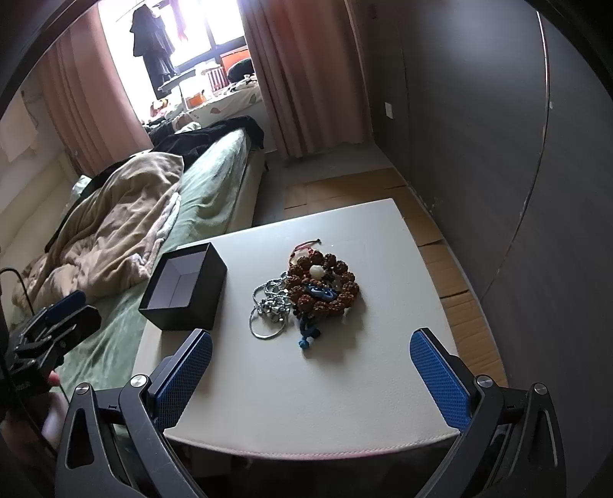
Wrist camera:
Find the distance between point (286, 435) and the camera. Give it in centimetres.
Estimated at 18.5 centimetres.

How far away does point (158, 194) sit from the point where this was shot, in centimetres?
I'd say 59.0 centimetres.

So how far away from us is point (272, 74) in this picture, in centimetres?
Approximately 109.9 centimetres.

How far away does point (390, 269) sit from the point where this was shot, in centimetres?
28.9 centimetres, roughly.

